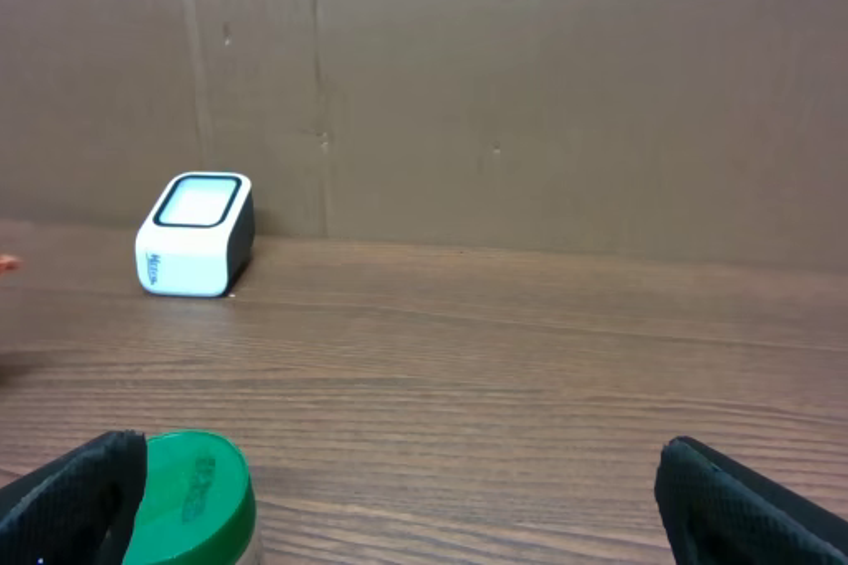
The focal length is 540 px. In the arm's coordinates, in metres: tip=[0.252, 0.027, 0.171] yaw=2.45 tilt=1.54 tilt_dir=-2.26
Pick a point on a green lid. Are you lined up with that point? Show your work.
Green lid: pixel (196, 517)
Spot straight below the gripper: below the picture
Offset right in the picture ≈ -0.076 m
Offset up in the picture ≈ 0.067 m
Picture right, in the arm's axes = (cos(yaw), sin(yaw)) = (cos(2.45), sin(2.45)) = (-0.770, 0.638)
Picture up, in the arm's axes = (-sin(yaw), cos(yaw)) = (-0.638, -0.770)
Move = offset right × picture right + offset up × picture up = -0.076 × (-0.770, 0.638) + 0.067 × (-0.638, -0.770) = (0.016, -0.100) m
Target = tip + move = (0.252, 0.027) + (0.016, -0.100) = (0.268, -0.073) m
Length of the move = √(0.016² + (-0.100)²) = 0.101 m
Lined up (within 0.02 m)? 0.101 ≥ 0.02, so no
